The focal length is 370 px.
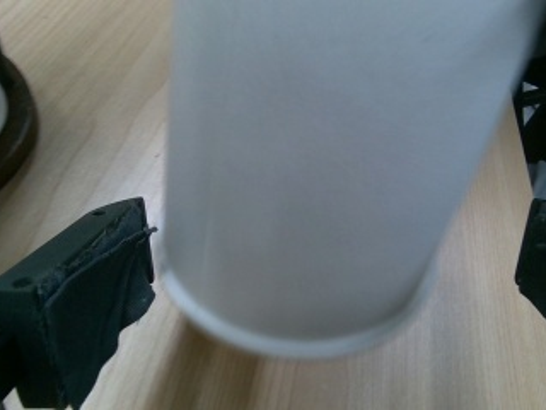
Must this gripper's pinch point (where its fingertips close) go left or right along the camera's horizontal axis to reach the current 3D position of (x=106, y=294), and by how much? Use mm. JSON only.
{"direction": "left", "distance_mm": 49}

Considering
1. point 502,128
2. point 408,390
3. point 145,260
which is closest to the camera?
point 145,260

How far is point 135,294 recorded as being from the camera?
83mm

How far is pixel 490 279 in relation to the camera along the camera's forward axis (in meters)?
0.188

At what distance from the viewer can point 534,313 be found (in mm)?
184

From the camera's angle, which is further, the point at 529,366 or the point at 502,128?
the point at 502,128

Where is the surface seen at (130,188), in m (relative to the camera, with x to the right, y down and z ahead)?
(-0.063, -0.007, 0.170)

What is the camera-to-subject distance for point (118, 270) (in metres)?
0.077

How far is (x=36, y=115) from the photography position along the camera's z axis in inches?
6.94

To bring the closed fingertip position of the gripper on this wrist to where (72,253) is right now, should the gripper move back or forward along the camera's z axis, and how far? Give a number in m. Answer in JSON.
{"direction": "back", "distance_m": 0.047}

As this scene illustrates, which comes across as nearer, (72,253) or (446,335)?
(72,253)

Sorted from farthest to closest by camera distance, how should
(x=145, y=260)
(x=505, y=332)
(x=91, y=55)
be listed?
(x=91, y=55) > (x=505, y=332) > (x=145, y=260)

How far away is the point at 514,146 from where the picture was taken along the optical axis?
0.253m

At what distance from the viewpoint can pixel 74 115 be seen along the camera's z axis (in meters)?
0.183

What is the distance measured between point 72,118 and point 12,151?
0.034 metres

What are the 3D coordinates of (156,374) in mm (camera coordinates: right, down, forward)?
(-41, 60, 134)

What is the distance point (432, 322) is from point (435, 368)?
2.0 cm

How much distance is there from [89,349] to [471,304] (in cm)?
17.2

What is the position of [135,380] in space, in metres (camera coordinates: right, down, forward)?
(-0.048, 0.061, 0.132)

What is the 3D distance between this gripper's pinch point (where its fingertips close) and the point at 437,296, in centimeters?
9.7

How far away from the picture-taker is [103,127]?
0.183 m

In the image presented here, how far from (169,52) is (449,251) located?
0.638ft

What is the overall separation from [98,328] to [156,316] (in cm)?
7.5

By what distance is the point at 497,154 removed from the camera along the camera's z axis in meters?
0.244

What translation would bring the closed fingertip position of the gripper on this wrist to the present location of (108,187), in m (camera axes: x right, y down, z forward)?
(-0.089, -0.015, 0.055)

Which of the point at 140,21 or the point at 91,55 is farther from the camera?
the point at 140,21
